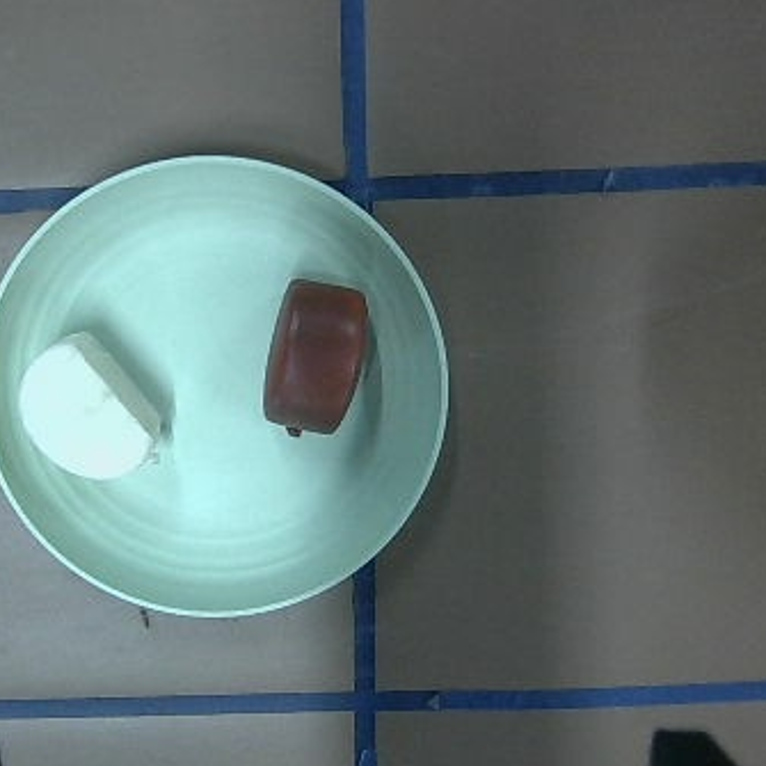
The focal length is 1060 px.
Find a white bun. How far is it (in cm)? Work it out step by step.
Pixel: (90, 410)
Edges: (37, 356), (131, 469)
Size in pixels = sqrt((131 - 37)^2 + (469 - 356)^2) = 147 px
Actual size ≈ 6.0 cm
Depth = focal length * actual size / size in pixels = 1060 * 6.0 / 147 = 43.3 cm
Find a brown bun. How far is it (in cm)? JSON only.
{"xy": [316, 353], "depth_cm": 42.7}
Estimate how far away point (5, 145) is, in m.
0.46
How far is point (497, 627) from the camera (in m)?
0.49
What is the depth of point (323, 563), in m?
0.47
